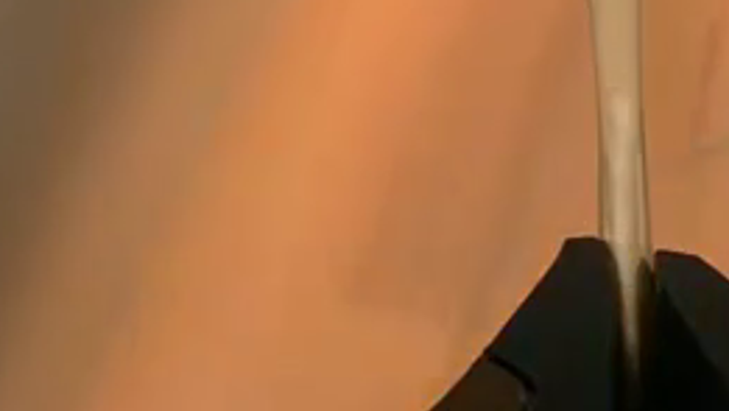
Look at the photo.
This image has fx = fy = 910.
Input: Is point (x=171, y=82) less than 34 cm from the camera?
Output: Yes.
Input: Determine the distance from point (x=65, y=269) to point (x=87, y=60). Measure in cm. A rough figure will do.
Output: About 4 cm.
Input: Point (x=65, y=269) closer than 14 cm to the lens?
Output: No.
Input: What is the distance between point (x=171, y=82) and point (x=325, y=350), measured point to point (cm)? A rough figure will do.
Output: About 6 cm.
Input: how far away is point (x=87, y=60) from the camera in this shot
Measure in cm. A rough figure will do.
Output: About 18 cm.
